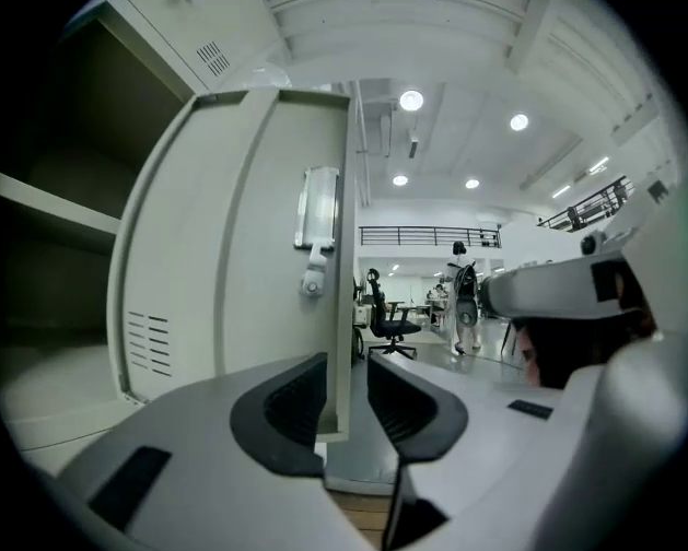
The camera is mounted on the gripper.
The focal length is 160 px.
* **camera depth of the point at (403,138):** 3.4 metres.
* **proximity winner the point at (469,174) vs the point at (438,207):** The point at (469,174).
* **measured distance the point at (469,174) to the point at (410,197):** 2.3 metres.
* **the point at (403,156) camera range:** 4.1 metres.
* **camera depth of the point at (410,197):** 5.7 metres.
* **estimated depth of the point at (438,159):** 3.8 metres.
* **the point at (406,194) z-depth:** 5.6 metres.
